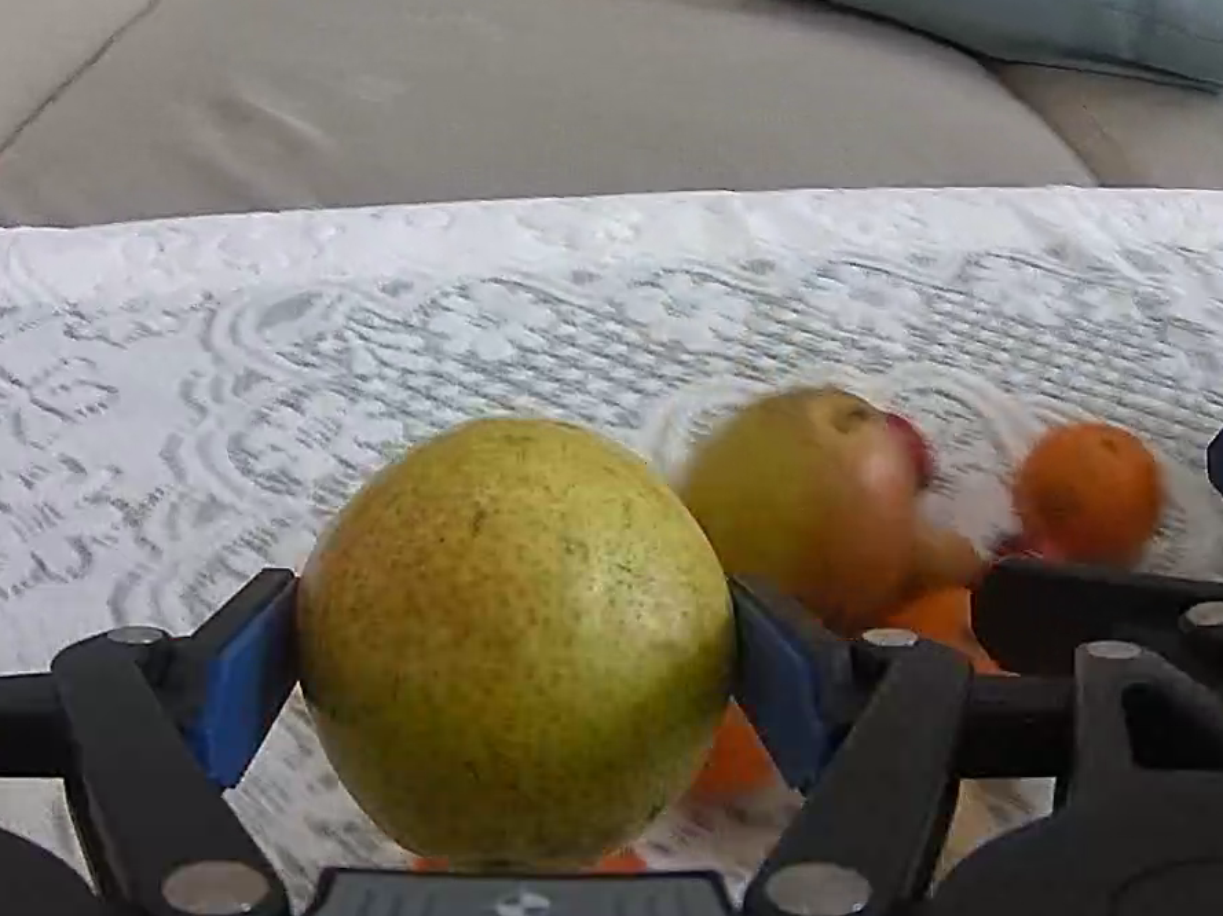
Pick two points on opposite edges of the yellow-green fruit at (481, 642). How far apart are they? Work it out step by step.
True size ≈ 5.7 cm
Endpoints: (299, 642), (733, 642)
Apparent size = 733 - 299 = 434 px
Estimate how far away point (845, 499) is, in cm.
22.1
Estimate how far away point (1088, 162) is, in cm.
60.7
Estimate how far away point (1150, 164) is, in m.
0.576
